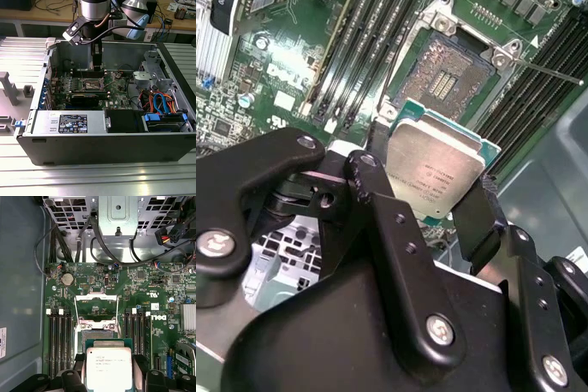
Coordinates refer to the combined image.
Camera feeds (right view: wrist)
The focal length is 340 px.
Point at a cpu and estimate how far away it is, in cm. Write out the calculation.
Location: (436, 171)
Endpoints: (388, 139), (470, 188)
Size in the image = sqrt((470 - 388)**2 + (188 - 139)**2) = 96 px
Actual size ~ 4.3 cm
Depth = focal length * actual size / size in the image = 340 * 4.3 / 96 = 15.2 cm
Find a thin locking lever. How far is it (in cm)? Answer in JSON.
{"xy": [552, 72], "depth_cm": 23.3}
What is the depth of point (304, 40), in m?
0.23
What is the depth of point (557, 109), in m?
0.25
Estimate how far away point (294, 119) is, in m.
0.26
